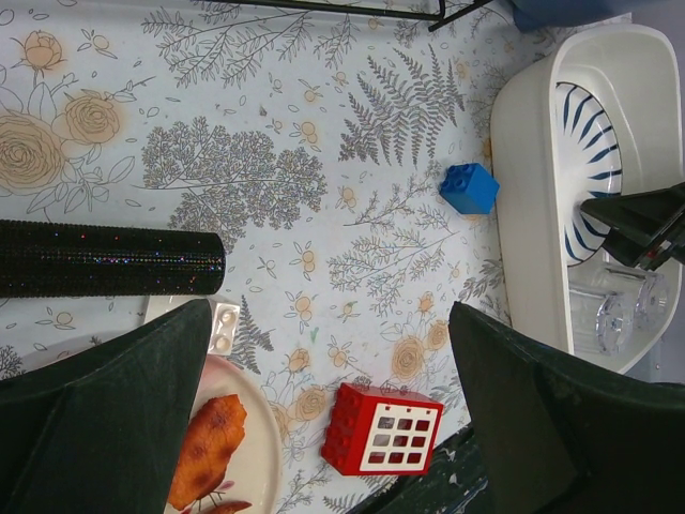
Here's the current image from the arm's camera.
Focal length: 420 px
(1) Is the blue block at pixel (469, 187) down or up from the red block at pixel (381, 433) as it appears in the image?
Solution: up
(2) would the red block at pixel (381, 433) travel farther from the camera or closer to it on its way to the plate at pixel (591, 170)?
Solution: farther
(3) left or right: which way does the plate at pixel (591, 170) go to reach the red block at pixel (381, 433)?
Solution: left
(4) Can you confirm whether the blue block at pixel (469, 187) is narrower than 10 cm?
Solution: yes
(5) Going by the photo, to move the blue block at pixel (469, 187) to where the plate at pixel (591, 170) is, would you go right or left?
Solution: right
(6) In the photo, compared with the red block at pixel (381, 433), is the plate at pixel (591, 170) down or up?
Solution: up
